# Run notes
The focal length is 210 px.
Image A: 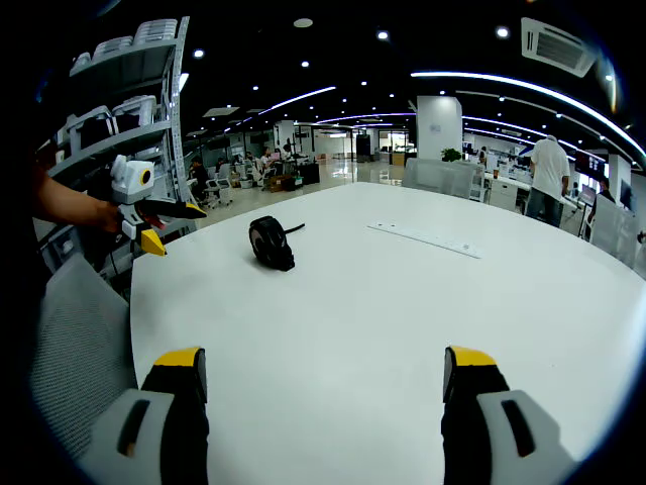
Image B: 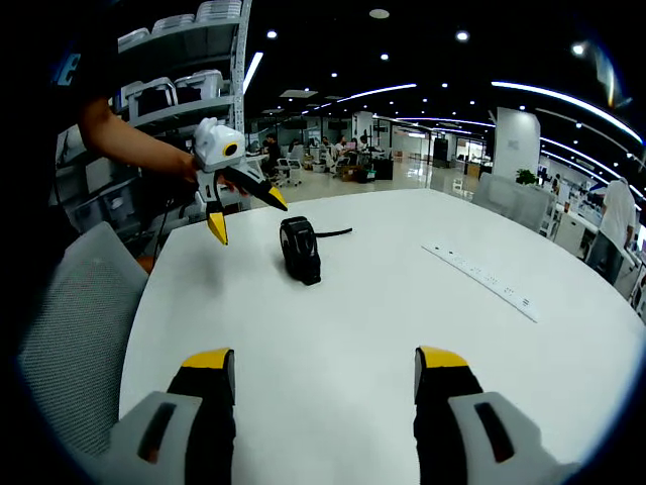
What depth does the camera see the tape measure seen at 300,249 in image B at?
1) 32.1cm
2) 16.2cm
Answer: 1
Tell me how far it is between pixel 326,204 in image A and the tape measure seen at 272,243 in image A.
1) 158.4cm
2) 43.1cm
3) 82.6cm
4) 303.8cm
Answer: 2
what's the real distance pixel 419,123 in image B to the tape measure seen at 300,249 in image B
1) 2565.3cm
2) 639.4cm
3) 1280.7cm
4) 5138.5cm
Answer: 2
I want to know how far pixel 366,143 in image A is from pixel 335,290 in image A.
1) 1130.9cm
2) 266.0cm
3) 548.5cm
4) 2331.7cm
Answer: 3
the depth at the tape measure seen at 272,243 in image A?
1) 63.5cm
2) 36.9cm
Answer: 2
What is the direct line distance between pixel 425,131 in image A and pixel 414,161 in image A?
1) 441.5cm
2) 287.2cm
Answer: 1
